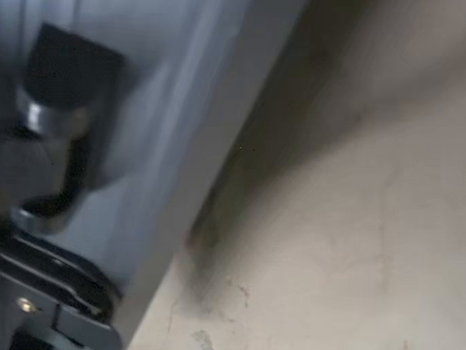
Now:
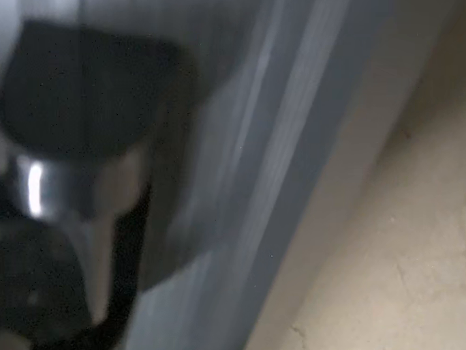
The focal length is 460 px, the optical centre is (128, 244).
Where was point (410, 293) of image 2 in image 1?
[335, 261]
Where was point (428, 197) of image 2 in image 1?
[363, 177]
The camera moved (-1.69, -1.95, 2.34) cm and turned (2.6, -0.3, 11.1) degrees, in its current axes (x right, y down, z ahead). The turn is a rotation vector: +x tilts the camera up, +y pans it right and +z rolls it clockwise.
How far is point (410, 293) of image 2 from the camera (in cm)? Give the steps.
Match in image 1: (335, 261)
Lens distortion: small
Without the rotation = (335, 261) rotated by (-2.6, 0.3, -11.1) degrees = (339, 241)
Shift in x = 339 − 410 = -71 px
Pixels from centre = 339 − 128 = 211 px
Depth = (focal length × move right − pixels from centre × move ahead) / shift = (460 × (-1.69) − 211 × 2.34) / (-71) = (-777.4 − 493.74) / (-71) = -1271.14 / (-71) = 17.9 cm
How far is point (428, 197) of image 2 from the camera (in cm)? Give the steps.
Match in image 1: (363, 177)
Lens distortion: small
Without the rotation = (363, 177) rotated by (-2.6, 0.3, -11.1) degrees = (349, 154)
Shift in x = 349 − 428 = -79 px
Pixels from centre = 349 − 128 = 221 px
Depth = (focal length × move right − pixels from centre × move ahead) / shift = (460 × (-1.69) − 221 × 2.34) / (-79) = (-777.4 − 517.14) / (-79) = -1294.54 / (-79) = 16.4 cm
